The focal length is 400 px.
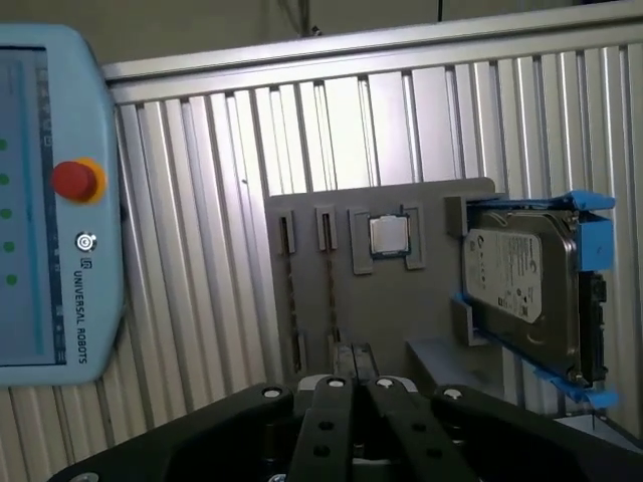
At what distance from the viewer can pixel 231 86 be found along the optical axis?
0.347m

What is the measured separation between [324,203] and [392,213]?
61 mm

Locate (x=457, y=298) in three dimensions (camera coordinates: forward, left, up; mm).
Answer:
(360, -123, -48)

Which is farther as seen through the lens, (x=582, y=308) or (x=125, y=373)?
(x=125, y=373)

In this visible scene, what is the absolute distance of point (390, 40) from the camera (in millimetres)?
345

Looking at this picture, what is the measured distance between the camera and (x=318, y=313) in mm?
360

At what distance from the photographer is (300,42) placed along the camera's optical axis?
344 mm

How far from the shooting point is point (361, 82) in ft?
1.163

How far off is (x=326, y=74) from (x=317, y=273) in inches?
6.93

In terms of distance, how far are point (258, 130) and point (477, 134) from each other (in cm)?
19.8

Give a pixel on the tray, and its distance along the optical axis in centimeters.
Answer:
[402, 310], 36.3 centimeters

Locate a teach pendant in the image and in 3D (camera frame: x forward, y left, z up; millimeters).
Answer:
(45, 200), at (322, 227, 37)

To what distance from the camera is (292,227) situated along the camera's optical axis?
334 mm

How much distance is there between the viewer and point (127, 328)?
36.4 cm

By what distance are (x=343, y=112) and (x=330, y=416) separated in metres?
0.305

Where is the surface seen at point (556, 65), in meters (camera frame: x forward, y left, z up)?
(0.354, -0.211, 0.162)

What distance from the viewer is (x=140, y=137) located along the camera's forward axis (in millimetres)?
351

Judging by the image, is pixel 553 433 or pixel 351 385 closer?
pixel 553 433

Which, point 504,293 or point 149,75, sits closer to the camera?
point 504,293
